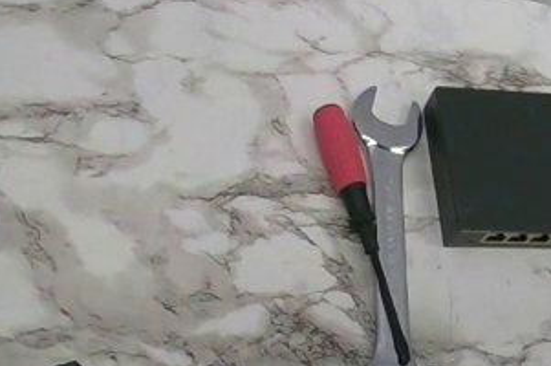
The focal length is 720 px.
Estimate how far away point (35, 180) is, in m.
0.41
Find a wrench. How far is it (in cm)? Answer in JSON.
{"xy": [390, 141], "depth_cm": 44.8}
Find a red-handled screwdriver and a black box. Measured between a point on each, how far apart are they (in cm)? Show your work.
Red-handled screwdriver: at (337, 138), depth ≈ 43.2 cm
Black box: at (537, 169), depth ≈ 43.6 cm
Difference across the image ≈ 12.3 cm
Depth difference = 43.6 − 43.2 = 0.4 cm
Straight-line distance = √(difference across the image² + depth difference²) = √(12.3² + 0.4²) = 12.3 cm
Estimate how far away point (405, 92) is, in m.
0.47
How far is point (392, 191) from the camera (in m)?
0.44
